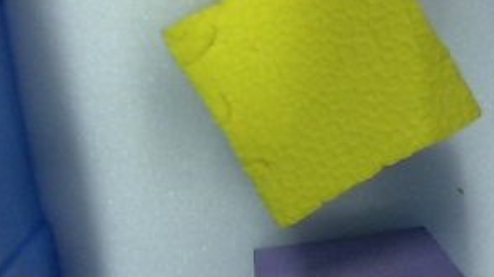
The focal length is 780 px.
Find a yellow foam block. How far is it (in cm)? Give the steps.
Location: (321, 69)
Edge pixels: (224, 131), (423, 12)
Span in the image = √((423 − 224)² + (131 − 12)²) = 232 px
Physical span ≈ 5.7 cm
Distance = focal length × physical span ÷ span in the image = 780 × 5.7 ÷ 232 = 19.2 cm
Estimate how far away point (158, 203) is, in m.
0.257
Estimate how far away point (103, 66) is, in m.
0.249
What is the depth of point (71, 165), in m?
0.253
